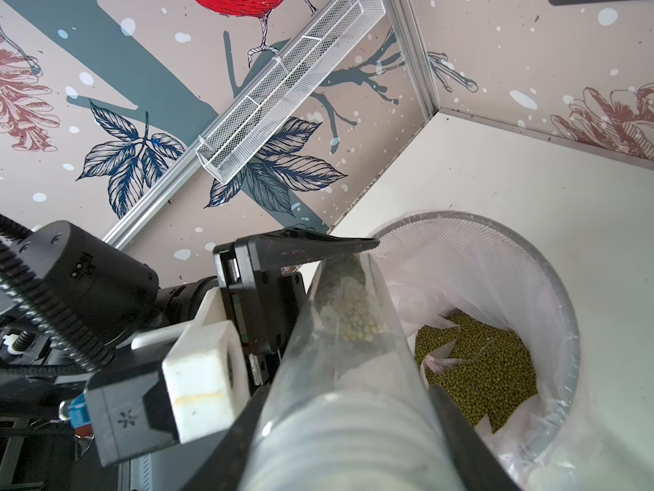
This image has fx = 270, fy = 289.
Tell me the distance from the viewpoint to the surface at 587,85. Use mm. approx. 448 mm
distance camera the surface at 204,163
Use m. approx. 0.526 m
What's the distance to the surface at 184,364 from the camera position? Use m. approx. 0.102 m
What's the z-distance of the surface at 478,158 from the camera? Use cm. approx. 61.8 cm
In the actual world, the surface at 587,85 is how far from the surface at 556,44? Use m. approx. 0.088 m
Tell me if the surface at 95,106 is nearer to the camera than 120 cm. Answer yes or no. yes
